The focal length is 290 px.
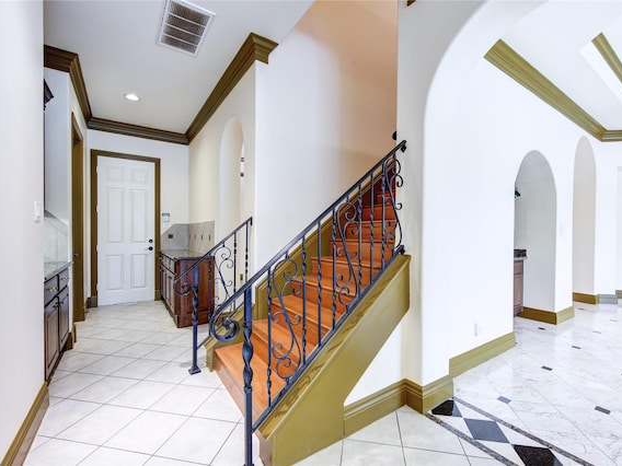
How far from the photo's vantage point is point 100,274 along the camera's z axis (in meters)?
4.64

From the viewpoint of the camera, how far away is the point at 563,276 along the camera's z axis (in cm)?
375

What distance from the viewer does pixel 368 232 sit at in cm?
299

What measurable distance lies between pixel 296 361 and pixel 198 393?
2.72 feet

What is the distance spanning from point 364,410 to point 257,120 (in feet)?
8.14

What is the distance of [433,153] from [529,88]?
2035 mm

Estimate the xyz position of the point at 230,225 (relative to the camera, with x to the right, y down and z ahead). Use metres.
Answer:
(-1.06, -0.09, 3.85)

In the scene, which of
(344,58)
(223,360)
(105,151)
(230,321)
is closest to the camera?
(230,321)

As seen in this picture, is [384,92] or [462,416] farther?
[384,92]

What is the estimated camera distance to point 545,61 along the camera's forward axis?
9.22 ft

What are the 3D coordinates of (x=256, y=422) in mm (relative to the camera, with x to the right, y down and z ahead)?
(-286, 1002, 1548)

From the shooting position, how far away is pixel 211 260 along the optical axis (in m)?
3.48

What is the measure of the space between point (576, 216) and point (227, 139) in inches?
223

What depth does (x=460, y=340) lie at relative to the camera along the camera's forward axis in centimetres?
238

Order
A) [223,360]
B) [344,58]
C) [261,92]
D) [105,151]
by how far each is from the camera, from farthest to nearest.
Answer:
[105,151] > [344,58] > [261,92] > [223,360]

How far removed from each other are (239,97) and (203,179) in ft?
5.86

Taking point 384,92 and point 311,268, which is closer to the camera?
point 311,268

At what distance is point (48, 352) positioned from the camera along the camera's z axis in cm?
216

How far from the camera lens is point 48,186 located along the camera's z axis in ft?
10.0

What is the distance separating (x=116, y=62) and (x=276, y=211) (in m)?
2.32

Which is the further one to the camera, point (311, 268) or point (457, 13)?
point (311, 268)

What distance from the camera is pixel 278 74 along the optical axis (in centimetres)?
286

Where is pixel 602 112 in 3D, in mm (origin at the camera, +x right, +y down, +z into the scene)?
(3941, -1635, 3941)
